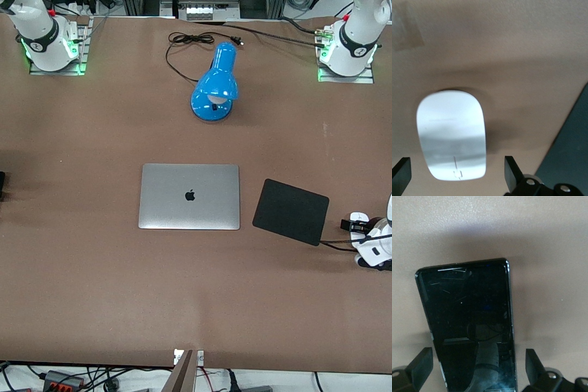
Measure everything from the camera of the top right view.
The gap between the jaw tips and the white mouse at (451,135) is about 40 mm.
